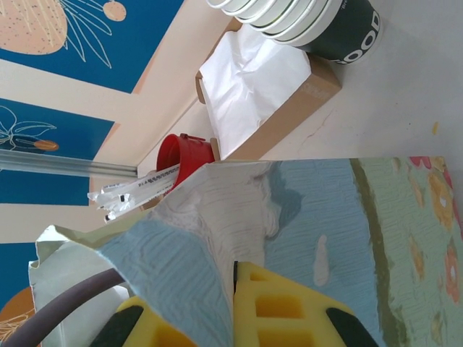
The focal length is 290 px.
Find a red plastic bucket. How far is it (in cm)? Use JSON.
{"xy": [184, 150], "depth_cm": 43.5}
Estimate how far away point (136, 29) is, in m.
0.49
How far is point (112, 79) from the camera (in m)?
0.59
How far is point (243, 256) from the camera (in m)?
0.11
